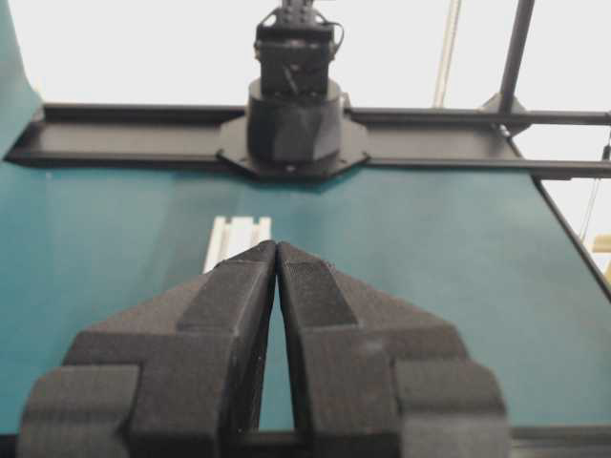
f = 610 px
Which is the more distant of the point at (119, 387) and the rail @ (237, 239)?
The rail @ (237, 239).
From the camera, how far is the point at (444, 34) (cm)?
Maybe 111.0 centimeters.
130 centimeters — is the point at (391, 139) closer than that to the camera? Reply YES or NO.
YES.
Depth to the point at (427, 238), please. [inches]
27.8 inches from the camera.
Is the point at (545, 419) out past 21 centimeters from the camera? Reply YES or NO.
YES.
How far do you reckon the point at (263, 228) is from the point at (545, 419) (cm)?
Somewhere around 36.1 centimeters.
